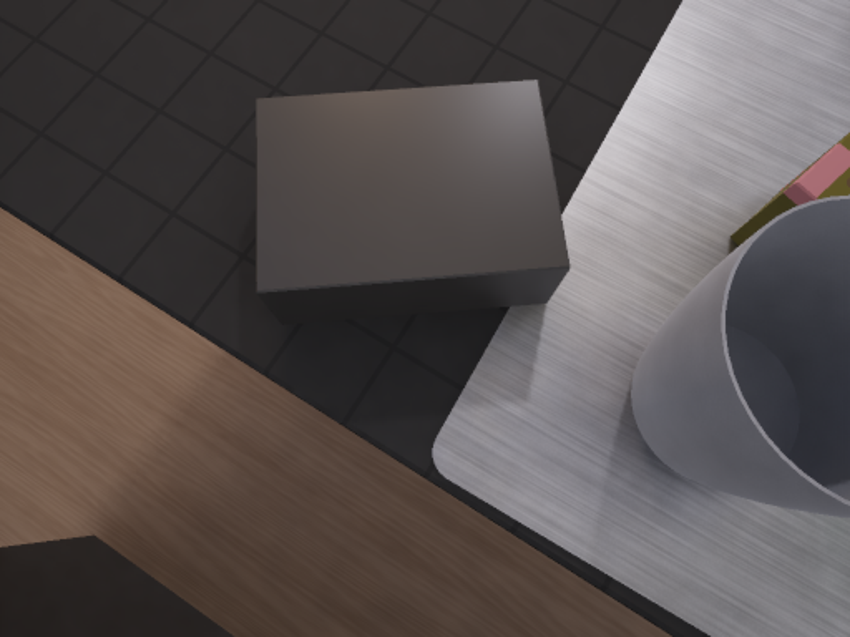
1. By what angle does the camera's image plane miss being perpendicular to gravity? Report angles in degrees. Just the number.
17
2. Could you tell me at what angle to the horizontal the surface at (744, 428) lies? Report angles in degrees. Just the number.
90
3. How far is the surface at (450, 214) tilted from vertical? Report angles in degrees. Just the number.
90
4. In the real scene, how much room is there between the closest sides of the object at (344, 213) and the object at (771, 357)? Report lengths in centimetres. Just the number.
4
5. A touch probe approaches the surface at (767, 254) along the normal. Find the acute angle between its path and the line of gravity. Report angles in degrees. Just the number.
86
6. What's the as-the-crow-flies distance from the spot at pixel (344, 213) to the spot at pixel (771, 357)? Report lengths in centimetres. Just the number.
20
